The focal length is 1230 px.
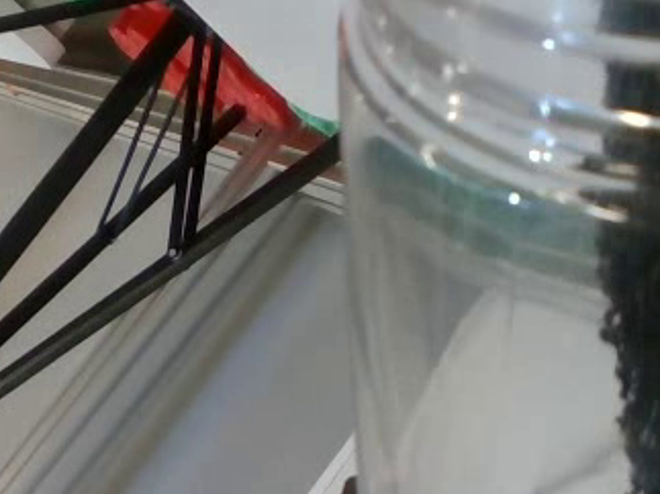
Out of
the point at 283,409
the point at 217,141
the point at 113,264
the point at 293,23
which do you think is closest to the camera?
the point at 293,23

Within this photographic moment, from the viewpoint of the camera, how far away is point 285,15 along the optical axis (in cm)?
66.3

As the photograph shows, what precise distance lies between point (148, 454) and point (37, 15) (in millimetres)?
404

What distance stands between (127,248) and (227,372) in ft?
1.086

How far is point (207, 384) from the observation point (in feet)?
3.573

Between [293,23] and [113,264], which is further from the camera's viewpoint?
[113,264]

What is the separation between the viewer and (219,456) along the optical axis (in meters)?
1.006

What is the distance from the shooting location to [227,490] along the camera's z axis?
969 mm

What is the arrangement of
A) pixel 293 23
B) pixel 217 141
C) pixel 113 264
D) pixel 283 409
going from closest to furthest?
pixel 293 23
pixel 283 409
pixel 217 141
pixel 113 264

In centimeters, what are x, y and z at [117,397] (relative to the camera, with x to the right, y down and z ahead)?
(-19.3, 13.6, 111.3)

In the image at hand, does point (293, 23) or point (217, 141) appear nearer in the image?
point (293, 23)

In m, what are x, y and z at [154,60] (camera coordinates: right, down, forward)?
(-0.128, -0.136, 0.912)

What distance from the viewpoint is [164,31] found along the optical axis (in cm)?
91.9

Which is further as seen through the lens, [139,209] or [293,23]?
[139,209]

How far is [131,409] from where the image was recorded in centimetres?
111.2

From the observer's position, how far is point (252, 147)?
1149 millimetres

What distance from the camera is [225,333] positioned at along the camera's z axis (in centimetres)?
110.8

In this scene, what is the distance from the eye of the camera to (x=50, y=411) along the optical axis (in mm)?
1136

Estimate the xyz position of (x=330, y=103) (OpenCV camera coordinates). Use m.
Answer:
(0.000, -0.087, 0.754)

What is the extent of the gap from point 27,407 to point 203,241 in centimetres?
56.2

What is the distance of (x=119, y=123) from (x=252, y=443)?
275 mm

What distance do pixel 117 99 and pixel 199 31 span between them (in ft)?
0.252

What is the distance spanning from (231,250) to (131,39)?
241 millimetres
